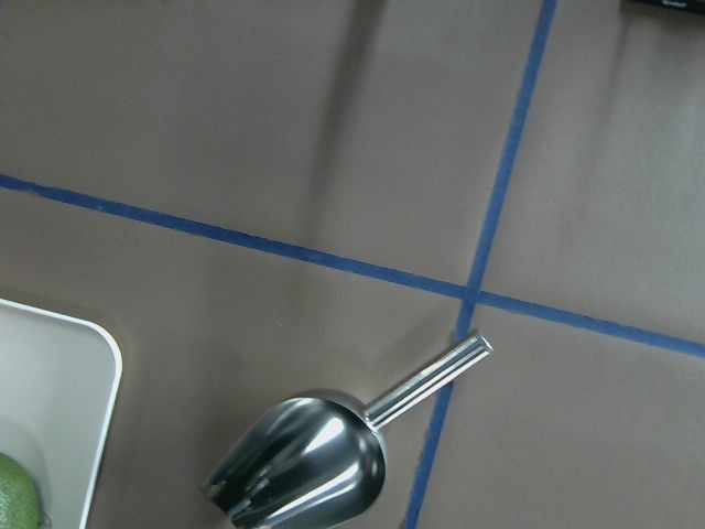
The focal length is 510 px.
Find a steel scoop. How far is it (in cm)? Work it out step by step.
Pixel: (306, 468)
Edges: (337, 393), (376, 497)
Span in pixels = sqrt((376 - 337)^2 + (497 - 393)^2) = 111 px
Real span ≈ 7.7 cm
Distance from the camera = focal length * real span / span in pixels = 510 * 7.7 / 111 = 35.4 cm
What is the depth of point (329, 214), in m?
0.382
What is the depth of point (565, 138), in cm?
37.3
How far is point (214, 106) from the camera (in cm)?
38.1
